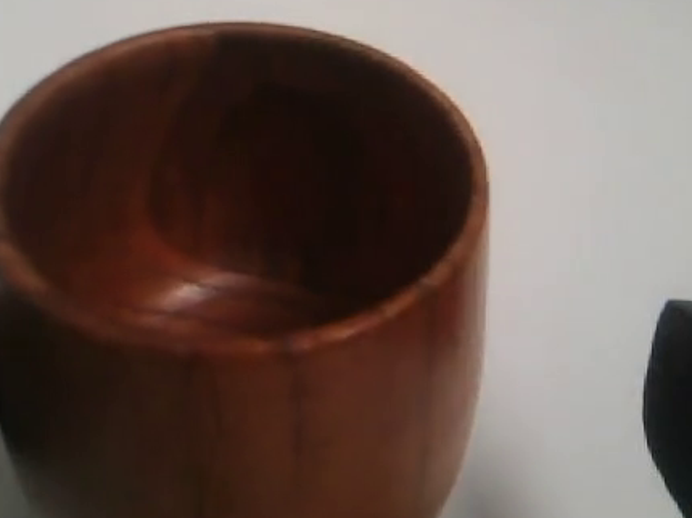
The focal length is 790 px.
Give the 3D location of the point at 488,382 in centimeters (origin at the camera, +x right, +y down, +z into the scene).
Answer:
(3.2, 2.8, 18.8)

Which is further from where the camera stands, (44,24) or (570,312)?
(44,24)

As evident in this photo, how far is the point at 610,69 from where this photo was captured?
290 mm

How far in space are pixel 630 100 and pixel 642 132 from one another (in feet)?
0.059

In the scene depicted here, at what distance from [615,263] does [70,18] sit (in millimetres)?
196

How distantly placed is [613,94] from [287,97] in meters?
0.173

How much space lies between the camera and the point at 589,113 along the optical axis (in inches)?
10.59

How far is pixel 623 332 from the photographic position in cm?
20.3

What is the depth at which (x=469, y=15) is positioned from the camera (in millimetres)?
306

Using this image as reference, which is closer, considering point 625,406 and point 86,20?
point 625,406

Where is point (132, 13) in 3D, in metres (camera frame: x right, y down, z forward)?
(-0.077, -0.089, 0.277)

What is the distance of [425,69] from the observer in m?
0.276

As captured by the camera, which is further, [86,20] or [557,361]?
[86,20]

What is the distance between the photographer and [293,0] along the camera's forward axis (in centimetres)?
29.8

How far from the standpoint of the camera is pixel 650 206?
0.782 feet

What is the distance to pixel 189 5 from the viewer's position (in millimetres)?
287

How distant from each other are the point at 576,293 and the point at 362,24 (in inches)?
5.39
